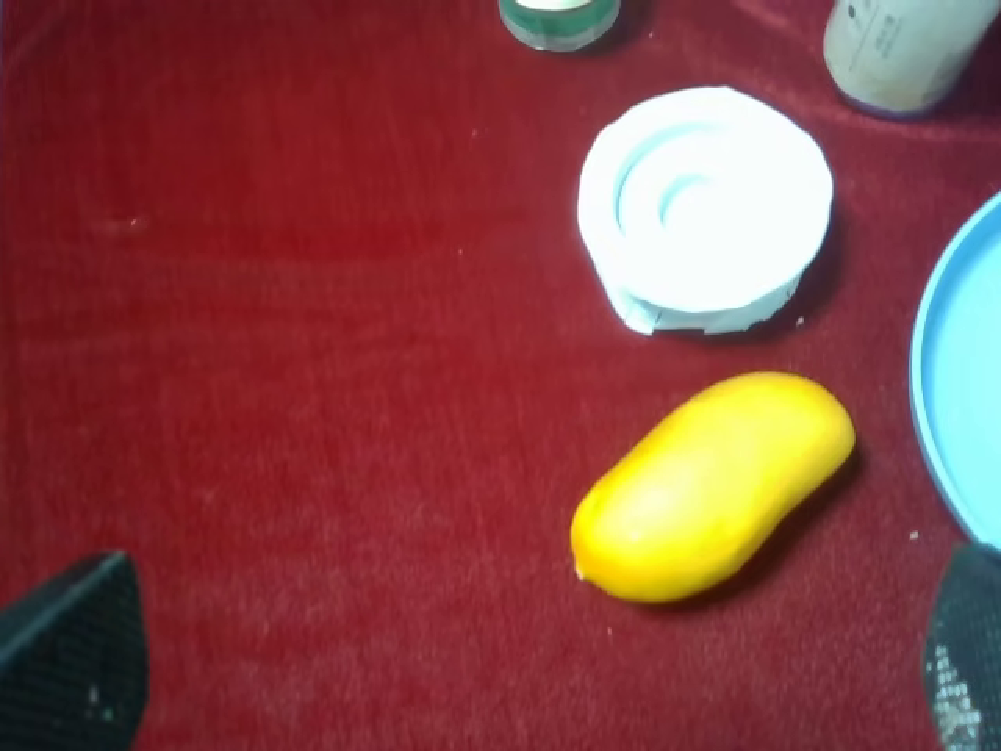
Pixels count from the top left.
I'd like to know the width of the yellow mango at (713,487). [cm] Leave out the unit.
5.9
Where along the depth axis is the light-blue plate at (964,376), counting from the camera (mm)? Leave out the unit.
399
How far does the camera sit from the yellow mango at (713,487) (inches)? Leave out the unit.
13.6
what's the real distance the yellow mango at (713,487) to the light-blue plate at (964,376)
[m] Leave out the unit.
0.134
